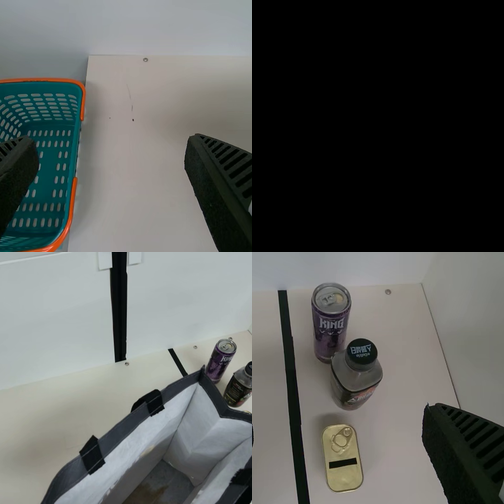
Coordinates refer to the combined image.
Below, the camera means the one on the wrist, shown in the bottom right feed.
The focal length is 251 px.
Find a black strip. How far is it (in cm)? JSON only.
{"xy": [295, 415], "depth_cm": 44.2}
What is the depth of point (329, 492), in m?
0.406
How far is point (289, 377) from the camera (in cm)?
46.4
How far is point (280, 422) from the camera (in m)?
0.434
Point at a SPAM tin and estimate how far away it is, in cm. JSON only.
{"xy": [342, 457], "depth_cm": 38.3}
